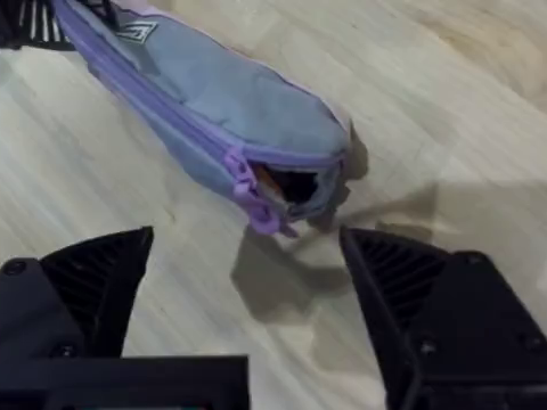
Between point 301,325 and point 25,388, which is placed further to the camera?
point 301,325

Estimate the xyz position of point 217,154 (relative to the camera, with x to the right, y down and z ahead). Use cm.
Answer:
(-2.9, -2.6, 21.3)

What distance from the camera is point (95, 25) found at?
234 millimetres

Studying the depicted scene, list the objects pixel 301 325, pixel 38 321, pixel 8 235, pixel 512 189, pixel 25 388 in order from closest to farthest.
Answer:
pixel 25 388 < pixel 38 321 < pixel 512 189 < pixel 301 325 < pixel 8 235

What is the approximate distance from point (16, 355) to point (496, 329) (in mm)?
125

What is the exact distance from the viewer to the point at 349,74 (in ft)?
0.906

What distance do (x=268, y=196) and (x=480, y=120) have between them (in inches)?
5.43

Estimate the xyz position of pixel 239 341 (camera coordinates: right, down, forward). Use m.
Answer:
(-0.025, 0.102, 0.311)

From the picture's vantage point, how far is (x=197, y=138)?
0.216m

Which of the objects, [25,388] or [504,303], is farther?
[504,303]

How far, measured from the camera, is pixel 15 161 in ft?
1.239

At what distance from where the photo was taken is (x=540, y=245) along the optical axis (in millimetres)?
248

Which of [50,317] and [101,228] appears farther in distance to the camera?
[101,228]

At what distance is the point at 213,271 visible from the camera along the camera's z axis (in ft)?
1.036

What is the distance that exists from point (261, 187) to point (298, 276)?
4.10 inches

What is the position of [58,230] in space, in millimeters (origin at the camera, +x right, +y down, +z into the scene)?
(-194, 23, 365)

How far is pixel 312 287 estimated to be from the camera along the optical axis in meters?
0.291

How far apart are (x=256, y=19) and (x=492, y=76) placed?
0.514 ft

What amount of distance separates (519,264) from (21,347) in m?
0.253

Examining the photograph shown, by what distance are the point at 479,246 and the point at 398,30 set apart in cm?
14.2

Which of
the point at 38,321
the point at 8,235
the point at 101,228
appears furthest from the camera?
the point at 8,235

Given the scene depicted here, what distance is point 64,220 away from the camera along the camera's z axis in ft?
1.188

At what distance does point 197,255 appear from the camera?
32.0cm
